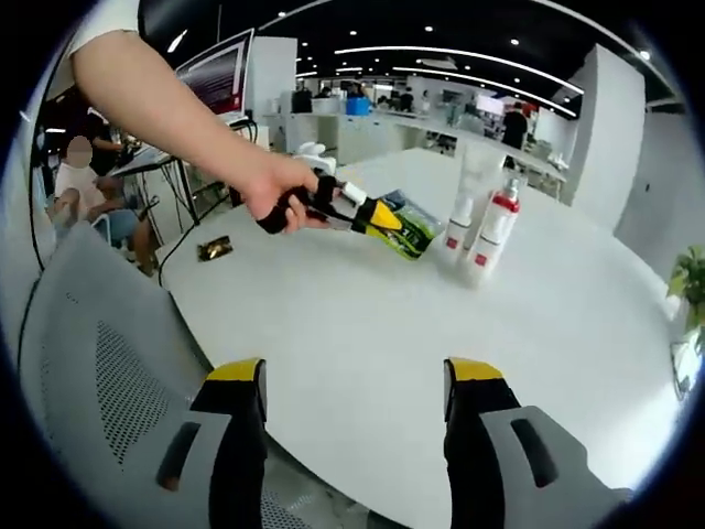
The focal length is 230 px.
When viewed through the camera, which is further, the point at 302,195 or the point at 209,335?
the point at 302,195

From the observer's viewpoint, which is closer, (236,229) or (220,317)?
(220,317)

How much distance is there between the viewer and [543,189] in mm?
2843

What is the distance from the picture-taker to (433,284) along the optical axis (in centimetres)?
29.9

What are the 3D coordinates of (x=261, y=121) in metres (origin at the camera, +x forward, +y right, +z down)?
(3.429, -1.684, -2.500)

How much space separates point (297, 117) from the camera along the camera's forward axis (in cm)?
300.6

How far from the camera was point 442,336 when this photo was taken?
9.32 inches

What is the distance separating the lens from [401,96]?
4424 mm

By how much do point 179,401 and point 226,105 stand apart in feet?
1.853

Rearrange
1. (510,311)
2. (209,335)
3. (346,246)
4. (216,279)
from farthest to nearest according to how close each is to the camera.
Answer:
(346,246), (216,279), (510,311), (209,335)

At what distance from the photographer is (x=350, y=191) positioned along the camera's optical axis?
282 millimetres

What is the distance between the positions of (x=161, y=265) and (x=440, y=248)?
1.586 ft

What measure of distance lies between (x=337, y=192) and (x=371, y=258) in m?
0.109

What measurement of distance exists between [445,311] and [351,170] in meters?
0.538

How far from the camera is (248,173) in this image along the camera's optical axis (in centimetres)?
23.0

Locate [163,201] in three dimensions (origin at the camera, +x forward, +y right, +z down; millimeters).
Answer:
(1143, -1295, -399)

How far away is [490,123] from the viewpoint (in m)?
3.395

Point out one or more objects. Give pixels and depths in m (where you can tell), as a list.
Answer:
- white table [364, 331]: 0.242 m
- thin green packet [413, 228]: 0.323 m
- grey mesh chair [99, 375]
- small dark wrapper [214, 249]: 0.340 m
- white tube [467, 198]: 0.264 m
- red collar [507, 203]: 0.236 m
